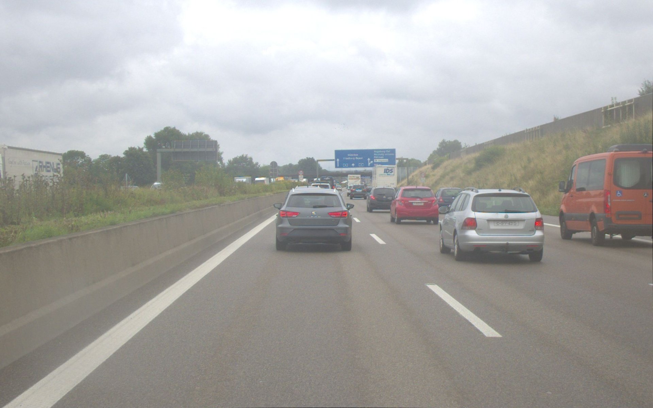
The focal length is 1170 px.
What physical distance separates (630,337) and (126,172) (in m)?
18.8

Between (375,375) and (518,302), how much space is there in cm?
622

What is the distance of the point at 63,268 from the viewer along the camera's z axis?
11779mm

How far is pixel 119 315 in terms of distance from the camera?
13.4 m

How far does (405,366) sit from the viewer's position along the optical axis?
975 centimetres

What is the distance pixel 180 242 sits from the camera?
69.6ft

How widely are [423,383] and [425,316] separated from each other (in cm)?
457

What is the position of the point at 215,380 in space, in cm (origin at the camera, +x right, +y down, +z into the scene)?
(-85, 140, 906)

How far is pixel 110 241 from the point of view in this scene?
14.5 m

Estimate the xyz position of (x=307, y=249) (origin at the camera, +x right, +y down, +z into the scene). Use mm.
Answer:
(-380, 1125, 26453)

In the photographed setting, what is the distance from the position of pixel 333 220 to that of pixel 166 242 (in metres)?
5.77

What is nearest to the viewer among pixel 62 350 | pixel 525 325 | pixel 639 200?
pixel 62 350

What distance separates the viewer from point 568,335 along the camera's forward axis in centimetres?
1207

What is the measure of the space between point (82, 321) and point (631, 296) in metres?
7.89

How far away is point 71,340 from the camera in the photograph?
11252 millimetres

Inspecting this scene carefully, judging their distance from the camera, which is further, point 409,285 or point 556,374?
point 409,285

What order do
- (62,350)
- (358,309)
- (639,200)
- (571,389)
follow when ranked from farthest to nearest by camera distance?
(639,200) > (358,309) > (62,350) > (571,389)

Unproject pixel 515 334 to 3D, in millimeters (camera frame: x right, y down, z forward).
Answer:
(1932, 1354, 11807)

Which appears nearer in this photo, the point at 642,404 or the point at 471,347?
the point at 642,404

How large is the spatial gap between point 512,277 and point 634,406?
1113 centimetres

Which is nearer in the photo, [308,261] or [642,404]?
[642,404]

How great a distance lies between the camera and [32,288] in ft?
34.5

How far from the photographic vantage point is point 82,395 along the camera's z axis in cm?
843
